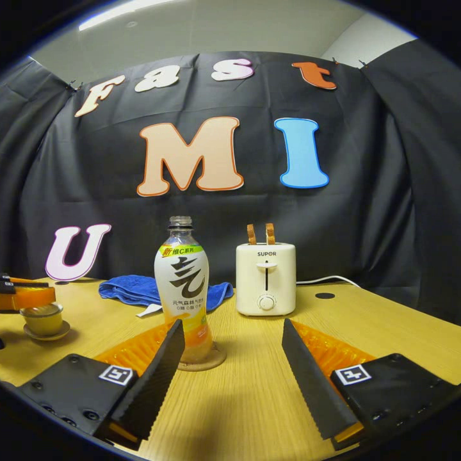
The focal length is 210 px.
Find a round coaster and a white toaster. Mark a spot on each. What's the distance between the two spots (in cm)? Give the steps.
Round coaster: at (215, 357), depth ≈ 25.4 cm
White toaster: at (266, 261), depth ≈ 42.4 cm
Gap in the image plane ≈ 17.1 cm
Depth gap = 42.4 - 25.4 = 17.0 cm
Total distance = √(gap in the image plane² + depth gap²) = √(17.1² + 17.0²) = 24.1 cm
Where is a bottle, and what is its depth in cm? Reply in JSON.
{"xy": [181, 261], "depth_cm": 22.0}
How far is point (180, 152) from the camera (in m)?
0.675
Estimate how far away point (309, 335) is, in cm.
11.8
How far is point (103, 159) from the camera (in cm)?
71.7
